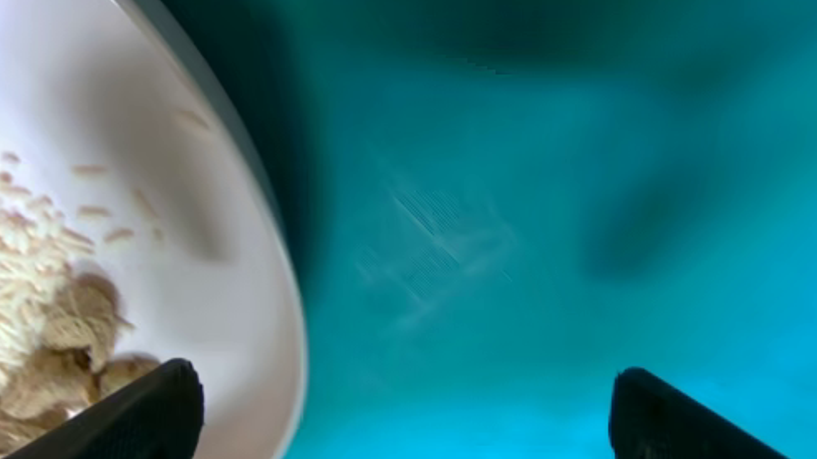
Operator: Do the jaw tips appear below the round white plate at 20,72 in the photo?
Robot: yes
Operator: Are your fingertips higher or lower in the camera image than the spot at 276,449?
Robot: higher
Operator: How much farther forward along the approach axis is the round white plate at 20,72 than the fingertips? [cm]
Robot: 1.5
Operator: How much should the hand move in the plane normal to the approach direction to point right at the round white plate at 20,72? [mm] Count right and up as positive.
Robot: -61, 53
